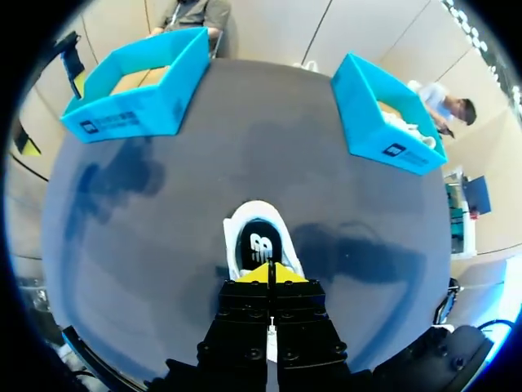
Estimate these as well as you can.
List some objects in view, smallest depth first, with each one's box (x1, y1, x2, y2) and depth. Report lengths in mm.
- white shoe: [223, 200, 305, 280], 220 mm
- blue box: [331, 53, 447, 175], 320 mm

